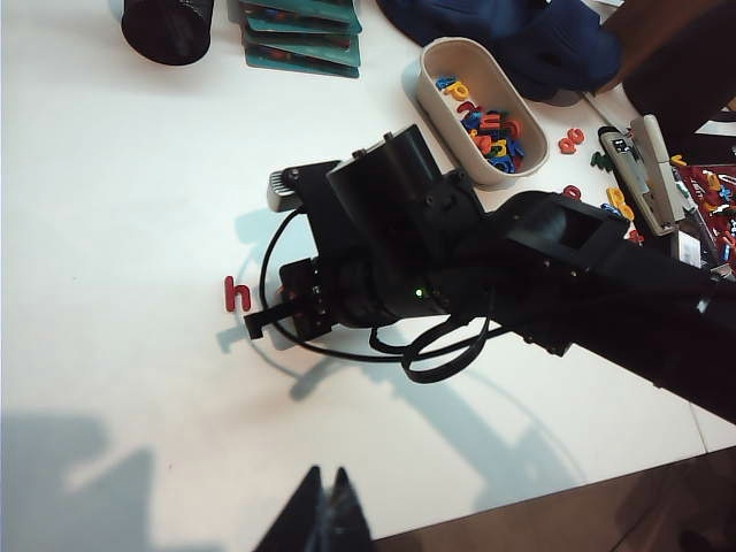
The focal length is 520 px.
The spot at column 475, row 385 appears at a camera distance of 51.6 centimeters.
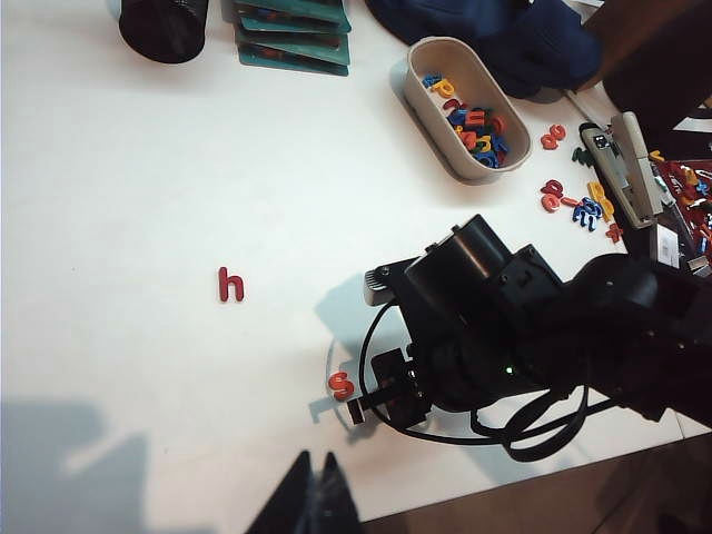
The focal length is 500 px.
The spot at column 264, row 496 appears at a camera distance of 40.8 centimeters.
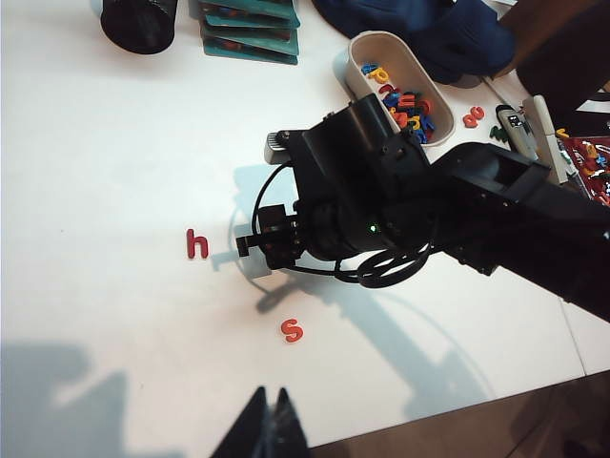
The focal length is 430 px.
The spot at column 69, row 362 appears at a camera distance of 38.0 centimeters.
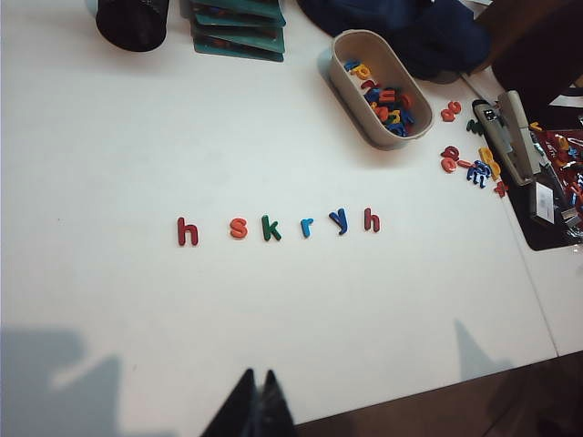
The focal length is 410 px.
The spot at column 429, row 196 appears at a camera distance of 62.3 centimeters.
